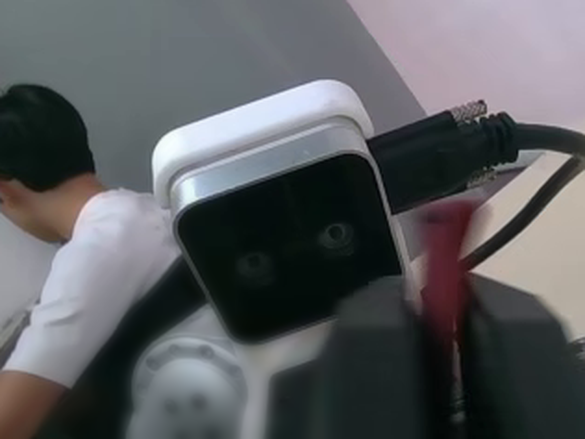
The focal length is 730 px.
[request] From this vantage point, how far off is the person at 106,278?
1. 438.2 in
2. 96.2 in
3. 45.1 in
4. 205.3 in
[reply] 3
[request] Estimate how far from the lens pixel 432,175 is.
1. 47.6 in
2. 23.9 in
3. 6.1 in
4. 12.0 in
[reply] 3
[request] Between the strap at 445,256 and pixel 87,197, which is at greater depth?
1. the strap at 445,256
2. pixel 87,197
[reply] 2
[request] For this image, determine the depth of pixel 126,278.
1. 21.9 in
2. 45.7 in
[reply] 2
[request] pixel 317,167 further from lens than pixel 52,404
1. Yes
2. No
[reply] 2
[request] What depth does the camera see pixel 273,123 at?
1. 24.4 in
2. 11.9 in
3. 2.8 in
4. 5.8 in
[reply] 4
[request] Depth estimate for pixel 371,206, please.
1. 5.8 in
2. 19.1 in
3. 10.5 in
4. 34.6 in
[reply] 1
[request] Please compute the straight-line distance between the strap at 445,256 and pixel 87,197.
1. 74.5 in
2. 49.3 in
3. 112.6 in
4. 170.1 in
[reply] 2
